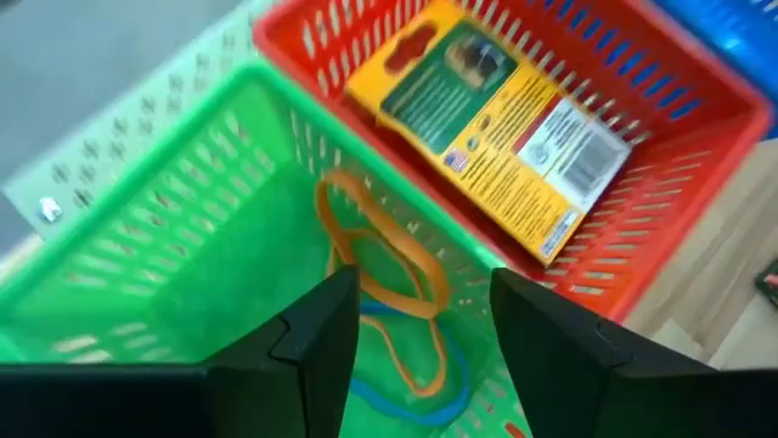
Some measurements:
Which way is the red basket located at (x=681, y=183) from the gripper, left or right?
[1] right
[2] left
1
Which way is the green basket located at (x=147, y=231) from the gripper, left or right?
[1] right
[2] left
2
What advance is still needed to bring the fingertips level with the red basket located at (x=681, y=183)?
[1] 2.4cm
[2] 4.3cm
2
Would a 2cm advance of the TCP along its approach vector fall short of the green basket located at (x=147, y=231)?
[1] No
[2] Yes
2
